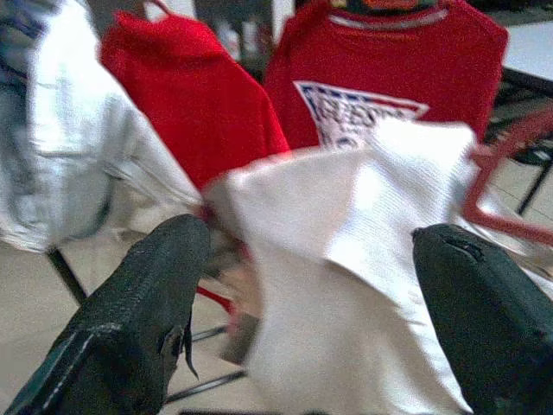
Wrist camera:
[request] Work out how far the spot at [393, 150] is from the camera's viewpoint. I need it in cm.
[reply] Looks like 15.7 cm.
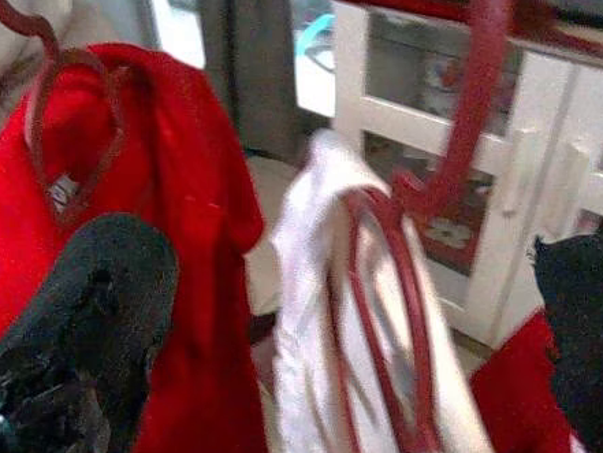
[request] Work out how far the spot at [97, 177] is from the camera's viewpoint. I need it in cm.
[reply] Looks like 27.1 cm.
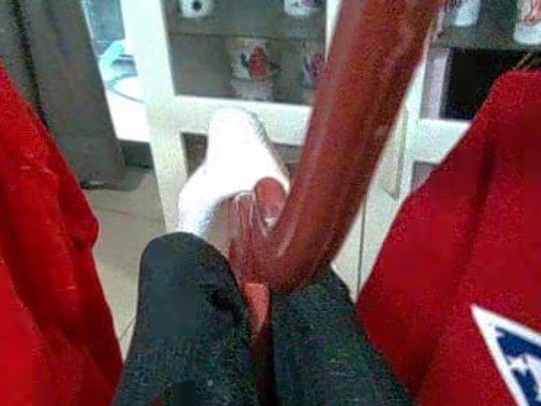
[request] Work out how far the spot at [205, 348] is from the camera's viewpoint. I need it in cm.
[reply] Looks like 6.5 cm.
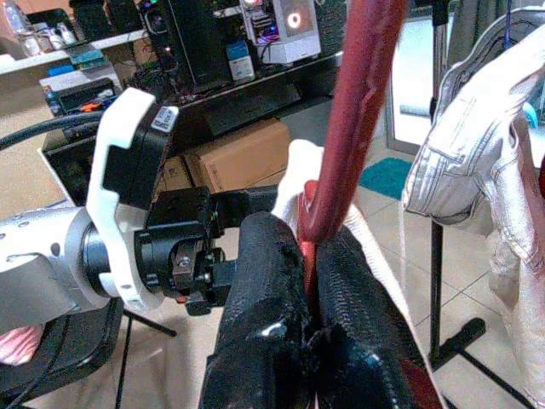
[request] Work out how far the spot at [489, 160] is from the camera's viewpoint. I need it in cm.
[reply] Looks like 44.2 cm.
